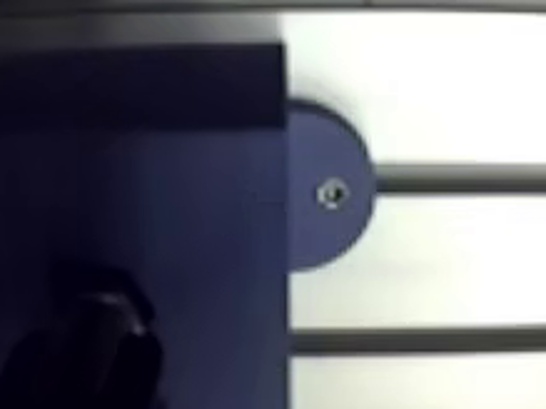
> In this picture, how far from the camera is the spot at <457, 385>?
27.7 centimeters
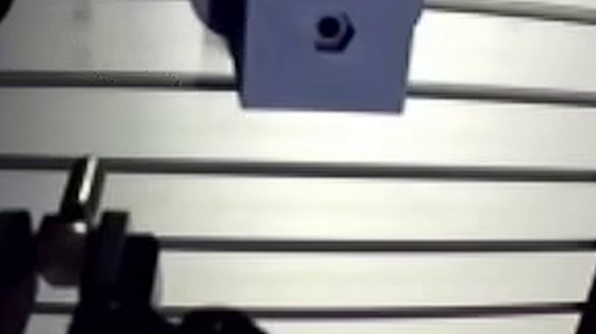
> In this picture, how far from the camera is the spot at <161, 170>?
43.6 centimeters
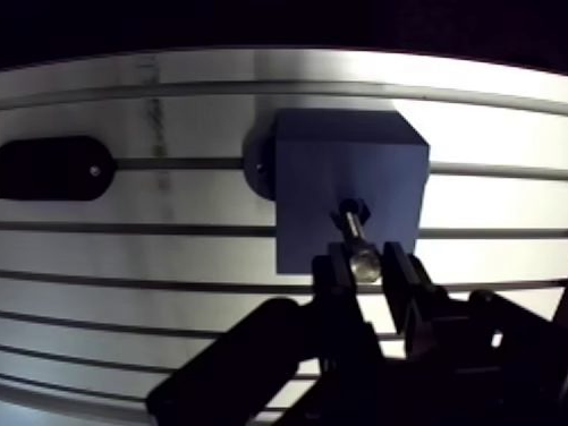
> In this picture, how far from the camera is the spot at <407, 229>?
21.9 centimeters
